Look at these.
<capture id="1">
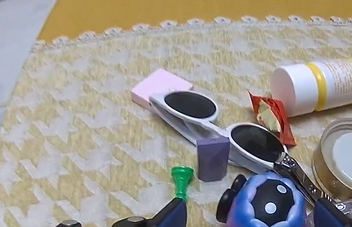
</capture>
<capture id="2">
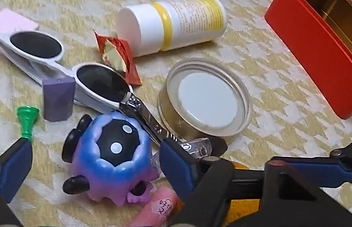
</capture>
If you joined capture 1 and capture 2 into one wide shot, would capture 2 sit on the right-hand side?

yes

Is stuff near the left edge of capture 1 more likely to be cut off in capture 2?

yes

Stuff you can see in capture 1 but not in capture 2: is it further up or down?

up

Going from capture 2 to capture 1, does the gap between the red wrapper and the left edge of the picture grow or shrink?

grow

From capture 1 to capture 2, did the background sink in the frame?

no

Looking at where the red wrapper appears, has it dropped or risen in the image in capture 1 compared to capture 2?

dropped

